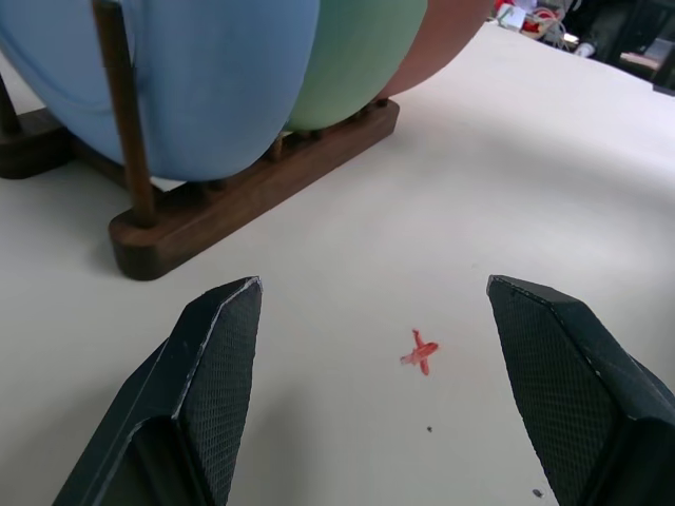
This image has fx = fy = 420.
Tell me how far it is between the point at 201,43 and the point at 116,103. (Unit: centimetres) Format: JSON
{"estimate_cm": 4.0}

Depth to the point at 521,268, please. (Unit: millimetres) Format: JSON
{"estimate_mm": 222}

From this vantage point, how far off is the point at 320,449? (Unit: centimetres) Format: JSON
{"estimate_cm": 13.3}

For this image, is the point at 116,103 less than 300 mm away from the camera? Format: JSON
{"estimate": true}

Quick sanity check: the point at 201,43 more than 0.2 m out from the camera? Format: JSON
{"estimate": false}

